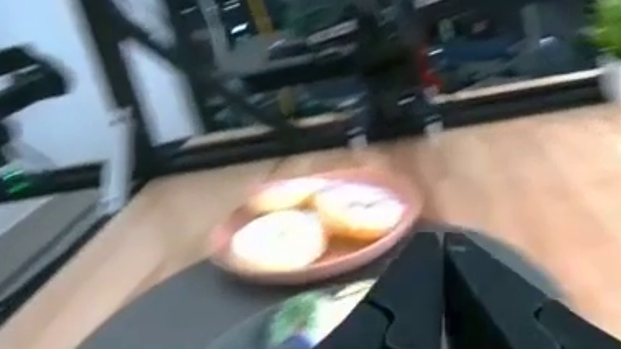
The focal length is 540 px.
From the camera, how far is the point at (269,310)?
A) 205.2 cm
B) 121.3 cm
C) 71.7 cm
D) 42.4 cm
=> D
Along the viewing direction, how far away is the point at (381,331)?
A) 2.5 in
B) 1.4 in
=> A
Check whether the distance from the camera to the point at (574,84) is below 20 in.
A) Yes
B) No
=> B
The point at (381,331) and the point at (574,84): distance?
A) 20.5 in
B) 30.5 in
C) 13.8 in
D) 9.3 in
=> B
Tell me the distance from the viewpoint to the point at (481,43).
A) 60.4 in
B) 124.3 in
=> B
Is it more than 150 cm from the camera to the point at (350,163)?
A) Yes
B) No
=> B
